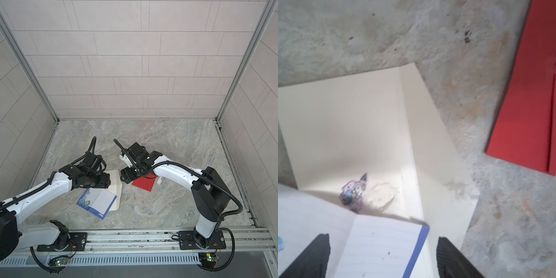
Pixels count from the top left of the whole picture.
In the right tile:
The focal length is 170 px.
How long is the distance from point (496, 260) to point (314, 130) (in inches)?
10.27

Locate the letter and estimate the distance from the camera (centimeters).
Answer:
(359, 246), 15.0 centimeters

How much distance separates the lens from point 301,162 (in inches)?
5.18

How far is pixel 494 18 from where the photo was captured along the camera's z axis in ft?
0.65

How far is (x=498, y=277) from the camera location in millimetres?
236

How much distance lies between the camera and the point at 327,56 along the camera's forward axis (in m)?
0.14

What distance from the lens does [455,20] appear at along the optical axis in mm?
180

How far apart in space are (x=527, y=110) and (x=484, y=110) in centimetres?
5.5

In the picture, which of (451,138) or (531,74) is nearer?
(451,138)

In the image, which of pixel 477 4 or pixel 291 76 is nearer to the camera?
pixel 291 76

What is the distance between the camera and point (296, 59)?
0.12 metres

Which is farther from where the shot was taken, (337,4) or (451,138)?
(451,138)

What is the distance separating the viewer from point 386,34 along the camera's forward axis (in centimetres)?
15.4

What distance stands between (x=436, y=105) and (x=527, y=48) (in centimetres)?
12.0

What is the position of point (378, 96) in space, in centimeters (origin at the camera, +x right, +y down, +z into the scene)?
(-3.7, -3.7, 15.5)

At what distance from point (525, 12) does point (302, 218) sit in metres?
0.30

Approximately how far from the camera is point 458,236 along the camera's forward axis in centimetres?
20.6

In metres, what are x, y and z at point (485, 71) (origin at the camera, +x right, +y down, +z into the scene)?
(0.069, -0.066, 0.199)
